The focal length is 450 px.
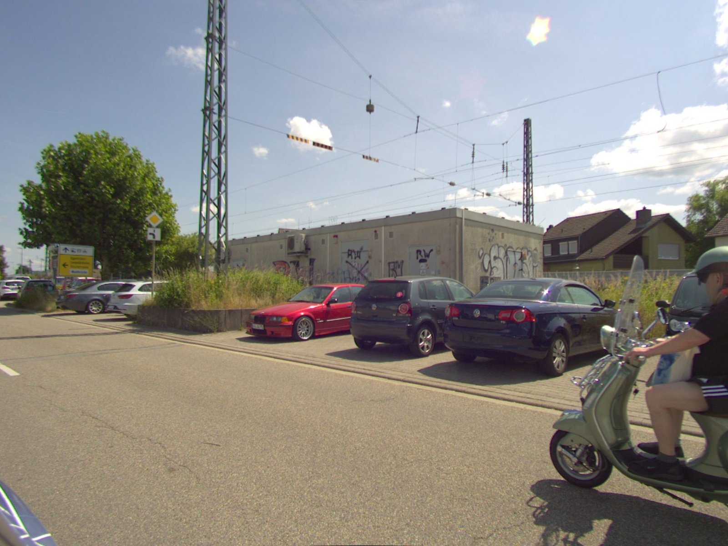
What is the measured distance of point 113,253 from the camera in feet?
77.2

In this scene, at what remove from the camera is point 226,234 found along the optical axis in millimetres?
14558

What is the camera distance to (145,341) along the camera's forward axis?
11398mm

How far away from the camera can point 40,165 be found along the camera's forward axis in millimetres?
23254

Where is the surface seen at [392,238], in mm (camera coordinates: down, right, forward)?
(-1163, 1009, 15749)

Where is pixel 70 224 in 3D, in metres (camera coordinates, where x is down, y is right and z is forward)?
(-2.34, -14.48, 22.43)

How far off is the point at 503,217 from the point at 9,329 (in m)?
17.0

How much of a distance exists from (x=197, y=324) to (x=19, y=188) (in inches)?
680

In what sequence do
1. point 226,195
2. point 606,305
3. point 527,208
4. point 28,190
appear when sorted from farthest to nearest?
point 527,208 → point 28,190 → point 226,195 → point 606,305

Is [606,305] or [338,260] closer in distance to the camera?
[606,305]

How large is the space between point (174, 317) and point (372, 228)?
7249 millimetres

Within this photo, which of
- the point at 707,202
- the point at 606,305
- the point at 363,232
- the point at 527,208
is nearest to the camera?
the point at 606,305

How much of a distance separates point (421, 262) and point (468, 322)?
26.8 ft

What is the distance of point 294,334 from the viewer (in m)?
10.5

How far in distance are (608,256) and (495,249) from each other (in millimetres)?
23725

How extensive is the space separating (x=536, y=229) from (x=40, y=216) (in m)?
22.9

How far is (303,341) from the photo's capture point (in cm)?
1055

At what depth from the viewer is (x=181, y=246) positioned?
94.4 ft

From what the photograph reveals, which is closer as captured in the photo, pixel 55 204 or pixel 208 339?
pixel 208 339

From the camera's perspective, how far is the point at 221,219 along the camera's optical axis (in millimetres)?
14713

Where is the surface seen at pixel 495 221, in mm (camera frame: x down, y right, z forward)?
(-1704, 4549, 15610)

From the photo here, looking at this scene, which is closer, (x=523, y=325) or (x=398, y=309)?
(x=523, y=325)

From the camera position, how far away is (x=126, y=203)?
22847mm
